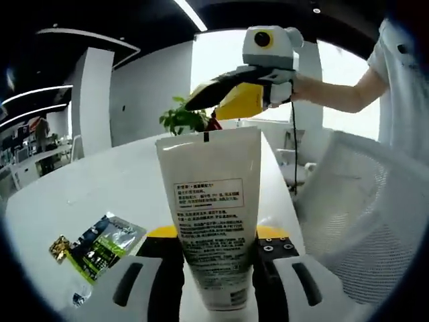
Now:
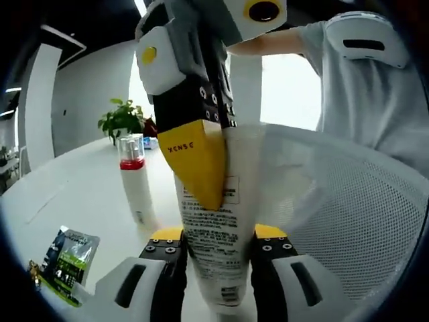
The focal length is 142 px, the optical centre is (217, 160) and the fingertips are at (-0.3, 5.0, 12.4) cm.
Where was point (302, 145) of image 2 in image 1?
[362, 156]
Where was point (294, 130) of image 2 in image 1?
[357, 138]
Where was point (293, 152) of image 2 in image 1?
[353, 162]
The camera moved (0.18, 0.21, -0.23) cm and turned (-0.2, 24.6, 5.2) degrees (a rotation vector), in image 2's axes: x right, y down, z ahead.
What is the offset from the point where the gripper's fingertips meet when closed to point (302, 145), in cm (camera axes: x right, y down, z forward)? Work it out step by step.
Same point in image 1: (362, 156)
Lens distortion: too large to triangulate
Estimated depth ≈ 24.7 cm
Right of the camera ≈ 17.0 cm
Down from the camera ≈ -3.0 cm
From the fingertips = (right, down, depth) - fingertips = (17.0, -3.0, 24.7) - (-0.3, 5.0, 12.4) = (17.3, -8.0, 12.3) cm
Is that point where the fingertips would close? no
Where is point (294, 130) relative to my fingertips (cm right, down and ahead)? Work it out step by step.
Same point in image 1: (357, 138)
Lens distortion: too large to triangulate
Estimated depth ≈ 26.6 cm
Right of the camera ≈ 16.4 cm
Down from the camera ≈ -6.5 cm
From the fingertips = (right, down, depth) - fingertips = (16.4, -6.5, 26.6) - (-0.3, 5.0, 12.4) = (16.7, -11.5, 14.2) cm
Is that point where the fingertips would close? no
